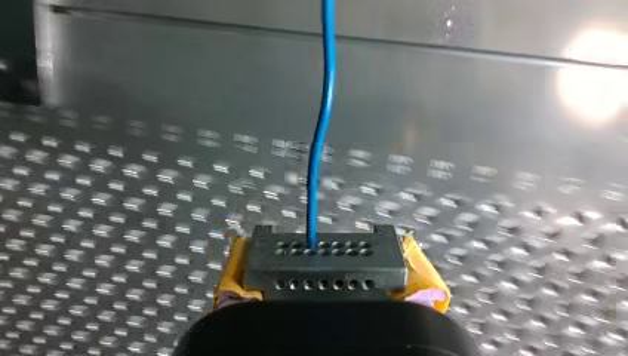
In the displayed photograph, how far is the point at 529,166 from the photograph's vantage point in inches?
8.30

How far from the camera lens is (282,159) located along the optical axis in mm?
230

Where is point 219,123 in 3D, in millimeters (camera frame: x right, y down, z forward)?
(-49, -34, 229)

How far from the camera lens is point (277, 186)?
0.235 metres

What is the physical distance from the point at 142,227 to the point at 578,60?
0.235 meters

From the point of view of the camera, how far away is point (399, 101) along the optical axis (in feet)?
0.691

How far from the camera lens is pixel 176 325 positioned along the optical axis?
276mm

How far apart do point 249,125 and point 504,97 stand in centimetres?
12.2

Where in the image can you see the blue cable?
[322, 134]

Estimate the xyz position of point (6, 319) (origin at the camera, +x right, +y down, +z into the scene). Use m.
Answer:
(-0.209, 0.087, 0.301)

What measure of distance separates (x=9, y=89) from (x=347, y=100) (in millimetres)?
179

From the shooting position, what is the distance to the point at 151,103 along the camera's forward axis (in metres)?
0.231

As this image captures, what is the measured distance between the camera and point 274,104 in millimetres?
221

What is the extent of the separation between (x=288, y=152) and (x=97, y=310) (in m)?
0.166

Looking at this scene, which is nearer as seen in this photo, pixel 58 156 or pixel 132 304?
pixel 58 156

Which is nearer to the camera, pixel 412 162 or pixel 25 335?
pixel 412 162

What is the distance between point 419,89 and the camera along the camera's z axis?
0.208m

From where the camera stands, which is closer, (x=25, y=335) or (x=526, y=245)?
(x=526, y=245)
